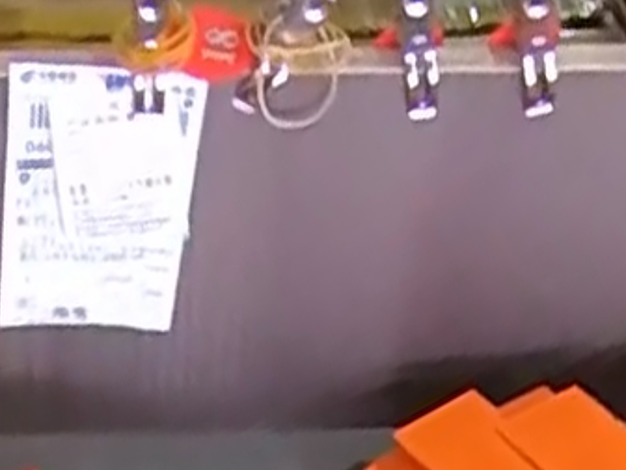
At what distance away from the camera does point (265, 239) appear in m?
0.527

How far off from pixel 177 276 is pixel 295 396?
9.6 centimetres

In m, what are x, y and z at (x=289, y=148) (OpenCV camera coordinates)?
(-0.009, -0.034, 0.495)

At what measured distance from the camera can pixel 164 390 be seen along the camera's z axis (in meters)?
0.580

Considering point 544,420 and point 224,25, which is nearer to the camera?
point 224,25

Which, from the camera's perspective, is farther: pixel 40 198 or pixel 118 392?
pixel 118 392

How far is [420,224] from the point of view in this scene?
0.535 m

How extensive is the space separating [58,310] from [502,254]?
193mm

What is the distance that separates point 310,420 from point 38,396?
13.1 cm

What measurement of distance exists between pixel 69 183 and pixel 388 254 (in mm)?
141

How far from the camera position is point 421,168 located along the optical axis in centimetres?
51.3

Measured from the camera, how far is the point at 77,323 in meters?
0.549

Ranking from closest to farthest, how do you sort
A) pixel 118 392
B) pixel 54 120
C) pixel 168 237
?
pixel 54 120, pixel 168 237, pixel 118 392

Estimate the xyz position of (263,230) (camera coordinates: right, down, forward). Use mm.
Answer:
(-21, -2, 523)

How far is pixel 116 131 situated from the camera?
0.488 metres

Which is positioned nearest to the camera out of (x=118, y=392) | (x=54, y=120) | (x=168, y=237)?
(x=54, y=120)

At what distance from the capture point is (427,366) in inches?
23.46

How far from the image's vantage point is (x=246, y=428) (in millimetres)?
604

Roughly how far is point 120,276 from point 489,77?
17.4 centimetres

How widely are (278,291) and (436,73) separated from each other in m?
0.123

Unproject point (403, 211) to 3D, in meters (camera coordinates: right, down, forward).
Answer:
(0.037, -0.010, 0.527)

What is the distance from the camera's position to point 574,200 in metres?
0.533
